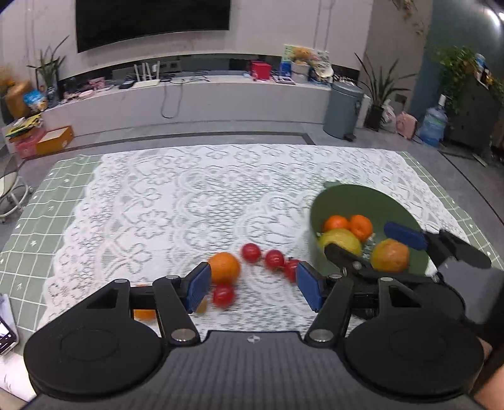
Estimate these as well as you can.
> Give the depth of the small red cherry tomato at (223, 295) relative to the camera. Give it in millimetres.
About 278 millimetres.
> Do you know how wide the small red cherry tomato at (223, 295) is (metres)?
About 0.029 metres.
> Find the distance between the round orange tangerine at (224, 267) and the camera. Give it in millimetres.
About 290 millimetres.
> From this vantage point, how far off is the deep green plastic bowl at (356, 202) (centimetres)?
About 37.8 centimetres.
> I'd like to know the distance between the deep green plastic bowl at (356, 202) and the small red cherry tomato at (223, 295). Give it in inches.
About 10.4 inches.
